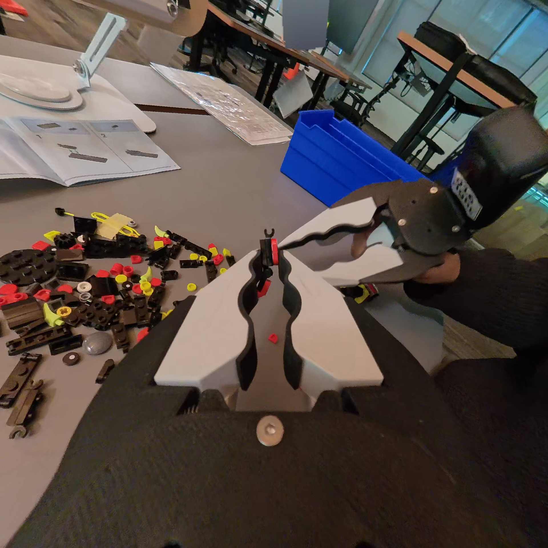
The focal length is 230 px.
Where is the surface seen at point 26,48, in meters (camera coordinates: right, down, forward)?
(-0.357, -0.325, 0.332)

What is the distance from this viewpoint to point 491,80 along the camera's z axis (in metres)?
1.113

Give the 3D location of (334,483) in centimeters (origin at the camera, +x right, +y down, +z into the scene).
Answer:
(1.1, 3.9, 4.3)

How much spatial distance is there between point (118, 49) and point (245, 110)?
2807 millimetres

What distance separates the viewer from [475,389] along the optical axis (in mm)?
245

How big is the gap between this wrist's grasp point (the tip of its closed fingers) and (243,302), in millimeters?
64

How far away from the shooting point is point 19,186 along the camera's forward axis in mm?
203

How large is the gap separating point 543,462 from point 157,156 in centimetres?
48.6

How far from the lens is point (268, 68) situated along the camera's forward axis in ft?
8.485

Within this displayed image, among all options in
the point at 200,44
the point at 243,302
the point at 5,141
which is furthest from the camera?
the point at 200,44

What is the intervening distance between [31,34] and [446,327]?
3823 millimetres

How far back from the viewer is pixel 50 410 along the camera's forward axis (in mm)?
130

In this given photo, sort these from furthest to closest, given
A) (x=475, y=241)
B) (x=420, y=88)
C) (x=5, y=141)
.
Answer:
(x=475, y=241) → (x=420, y=88) → (x=5, y=141)

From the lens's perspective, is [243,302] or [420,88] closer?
[243,302]

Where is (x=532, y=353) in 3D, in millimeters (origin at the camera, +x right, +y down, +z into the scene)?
(312, 96, 278)

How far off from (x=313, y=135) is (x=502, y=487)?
449mm

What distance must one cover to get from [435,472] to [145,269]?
223mm

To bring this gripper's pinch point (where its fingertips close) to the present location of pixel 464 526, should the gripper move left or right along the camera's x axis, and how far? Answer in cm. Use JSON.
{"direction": "right", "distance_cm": 3.2}

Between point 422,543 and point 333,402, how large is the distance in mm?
26

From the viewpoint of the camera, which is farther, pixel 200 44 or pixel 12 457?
pixel 200 44

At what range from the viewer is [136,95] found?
0.390 m

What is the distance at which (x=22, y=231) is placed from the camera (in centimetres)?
18.1

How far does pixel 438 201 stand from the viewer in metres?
0.202

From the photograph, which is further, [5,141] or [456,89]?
[456,89]

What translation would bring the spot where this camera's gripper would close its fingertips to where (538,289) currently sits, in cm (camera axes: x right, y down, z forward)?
(28.8, 3.2, 9.8)

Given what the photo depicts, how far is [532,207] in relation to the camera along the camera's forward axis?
3387 millimetres

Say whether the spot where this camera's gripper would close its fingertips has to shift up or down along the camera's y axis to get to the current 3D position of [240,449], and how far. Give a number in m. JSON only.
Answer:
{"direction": "down", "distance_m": 0.051}
